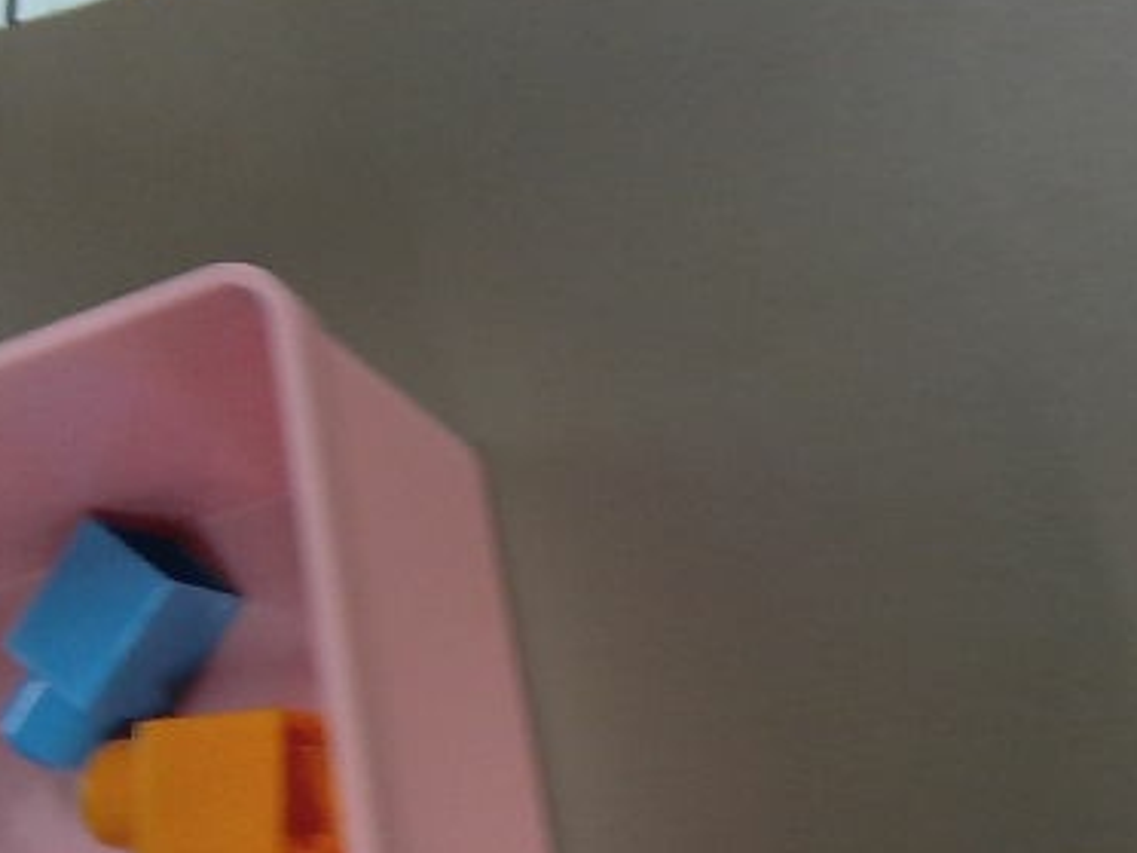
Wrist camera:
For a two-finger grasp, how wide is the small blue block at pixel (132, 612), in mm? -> 39
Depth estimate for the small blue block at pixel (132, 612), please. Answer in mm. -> 333
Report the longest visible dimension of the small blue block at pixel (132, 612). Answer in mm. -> 60
